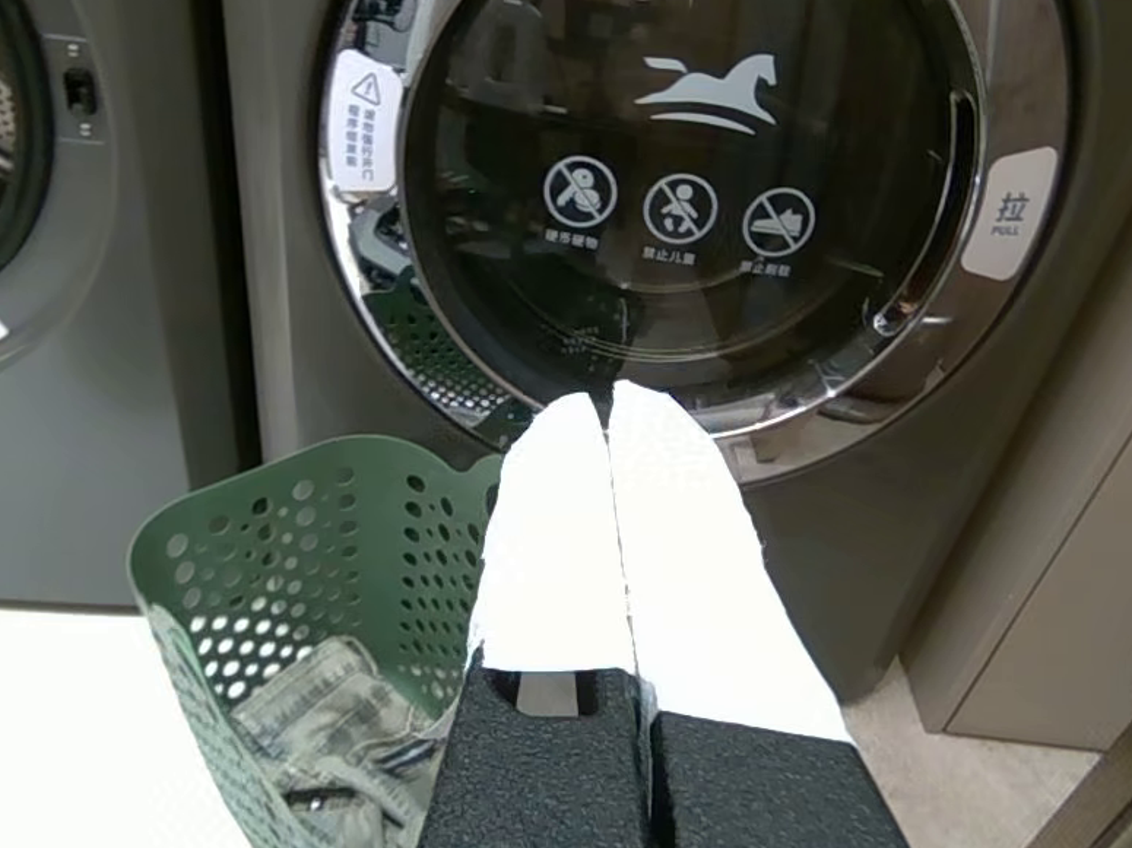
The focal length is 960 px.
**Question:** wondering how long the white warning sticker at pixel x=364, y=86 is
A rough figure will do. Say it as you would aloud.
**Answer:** ninety-five millimetres

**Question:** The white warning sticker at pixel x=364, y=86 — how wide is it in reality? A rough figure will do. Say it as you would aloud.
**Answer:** fifty-one millimetres

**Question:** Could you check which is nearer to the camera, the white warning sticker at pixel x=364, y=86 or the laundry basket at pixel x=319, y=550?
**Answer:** the white warning sticker

